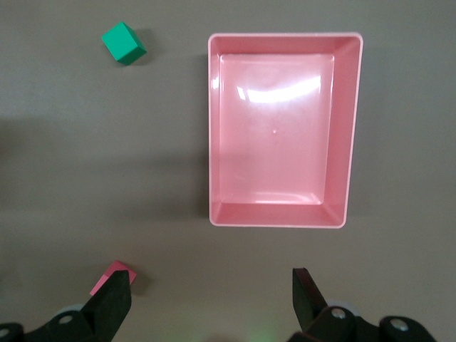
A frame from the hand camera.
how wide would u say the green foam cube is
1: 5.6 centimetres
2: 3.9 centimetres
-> 1
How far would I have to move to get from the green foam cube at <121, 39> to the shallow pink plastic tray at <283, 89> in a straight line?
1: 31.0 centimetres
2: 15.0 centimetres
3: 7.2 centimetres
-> 1
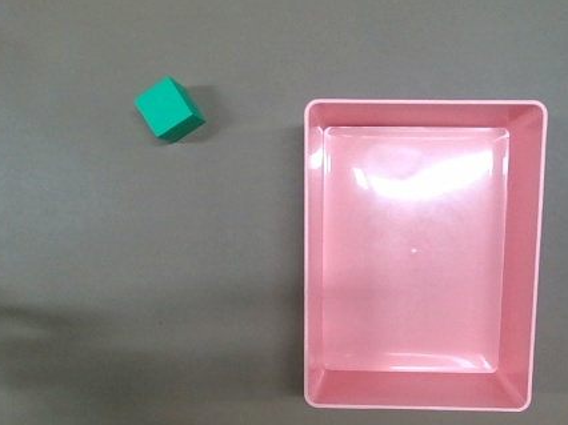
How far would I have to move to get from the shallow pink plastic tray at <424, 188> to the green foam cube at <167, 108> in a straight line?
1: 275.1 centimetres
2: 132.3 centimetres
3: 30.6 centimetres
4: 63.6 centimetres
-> 3
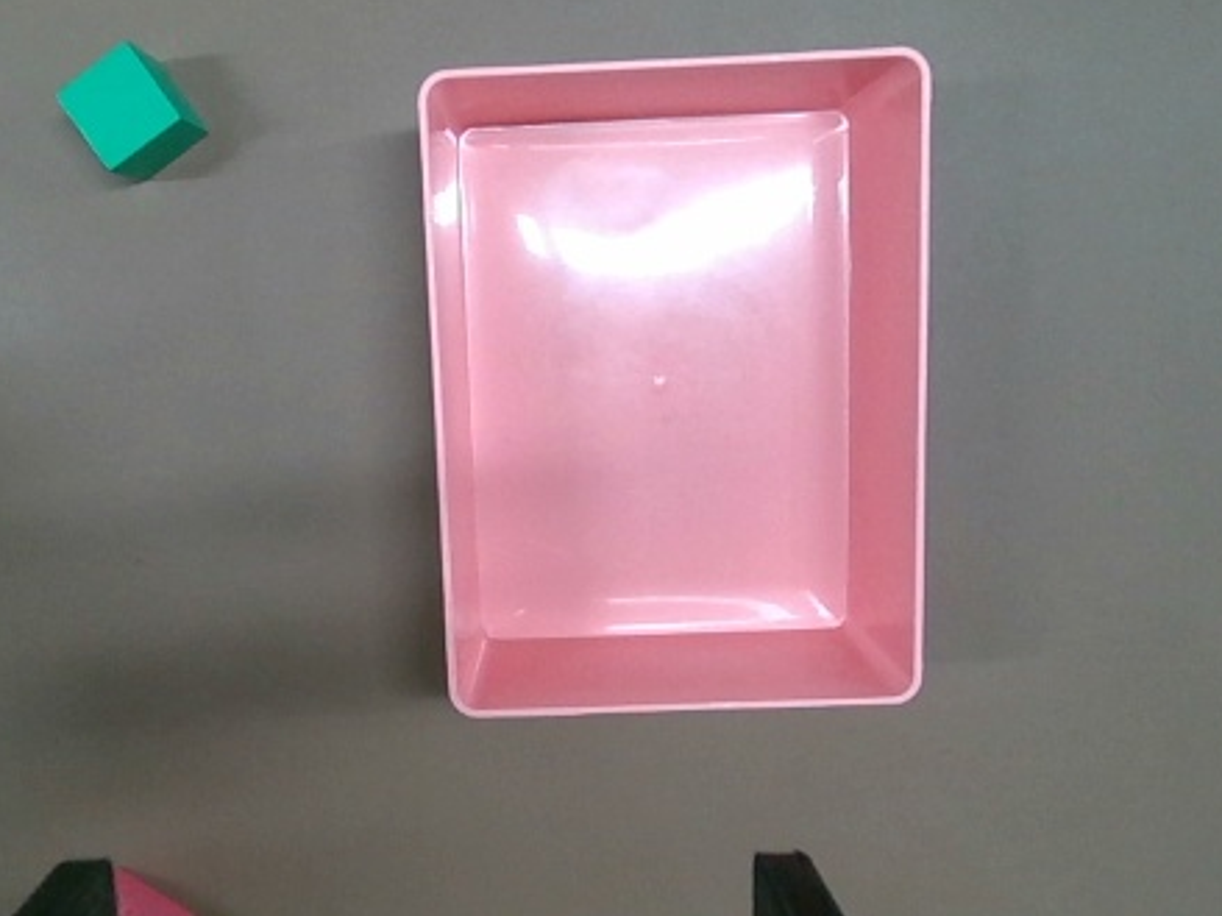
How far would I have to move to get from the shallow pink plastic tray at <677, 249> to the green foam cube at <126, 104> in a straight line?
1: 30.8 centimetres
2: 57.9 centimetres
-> 1
